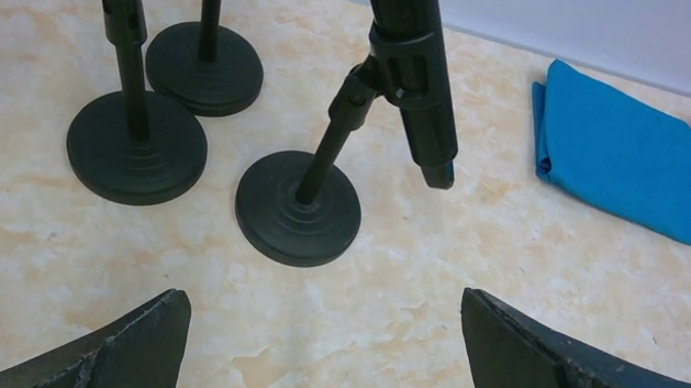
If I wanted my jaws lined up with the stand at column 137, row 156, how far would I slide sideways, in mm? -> About 154 mm left, I think.
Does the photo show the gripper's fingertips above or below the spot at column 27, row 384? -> The gripper's fingertips appear above the spot at column 27, row 384 in the photo.
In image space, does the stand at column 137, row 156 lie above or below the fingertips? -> The stand at column 137, row 156 appears above the fingertips in the frame.
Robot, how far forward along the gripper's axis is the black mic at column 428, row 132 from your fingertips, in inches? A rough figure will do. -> I'd say 6 in.
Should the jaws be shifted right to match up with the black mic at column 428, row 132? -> Yes.
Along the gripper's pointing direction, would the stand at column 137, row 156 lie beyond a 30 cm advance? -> No.
